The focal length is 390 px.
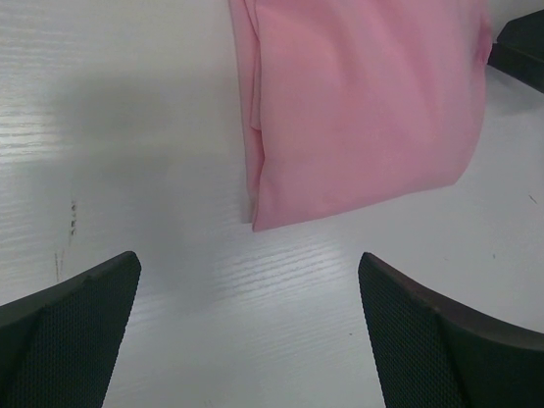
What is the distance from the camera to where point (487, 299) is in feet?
1.274

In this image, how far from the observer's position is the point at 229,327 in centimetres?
26.3

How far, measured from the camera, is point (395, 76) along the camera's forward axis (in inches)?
9.93

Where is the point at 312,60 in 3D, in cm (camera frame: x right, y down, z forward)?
(2.4, -8.7, 23.5)

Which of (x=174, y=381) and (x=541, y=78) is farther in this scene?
(x=541, y=78)

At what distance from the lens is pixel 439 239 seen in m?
0.340

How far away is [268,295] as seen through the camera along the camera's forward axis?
27.2 cm

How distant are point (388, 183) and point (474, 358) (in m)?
0.226

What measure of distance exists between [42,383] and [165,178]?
0.155m

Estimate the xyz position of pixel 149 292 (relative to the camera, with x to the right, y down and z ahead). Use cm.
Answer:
(-7.6, 5.5, 23.4)

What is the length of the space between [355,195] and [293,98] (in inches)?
3.29

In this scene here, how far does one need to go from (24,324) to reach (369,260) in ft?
0.344

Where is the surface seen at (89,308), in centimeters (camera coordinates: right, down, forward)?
(-5.1, 2.9, 10.5)

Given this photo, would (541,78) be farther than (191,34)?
Yes

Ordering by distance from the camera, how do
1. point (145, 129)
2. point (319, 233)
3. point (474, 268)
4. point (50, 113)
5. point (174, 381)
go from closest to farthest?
point (50, 113) → point (145, 129) → point (174, 381) → point (319, 233) → point (474, 268)

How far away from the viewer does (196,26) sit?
0.721ft

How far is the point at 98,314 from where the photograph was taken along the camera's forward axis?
0.110 meters

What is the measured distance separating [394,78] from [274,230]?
0.416 feet

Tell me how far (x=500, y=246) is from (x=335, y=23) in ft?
0.926

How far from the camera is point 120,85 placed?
0.207 metres

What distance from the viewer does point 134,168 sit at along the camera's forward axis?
218 mm

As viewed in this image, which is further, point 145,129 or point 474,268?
point 474,268

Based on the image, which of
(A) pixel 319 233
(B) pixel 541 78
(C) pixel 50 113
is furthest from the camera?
(B) pixel 541 78
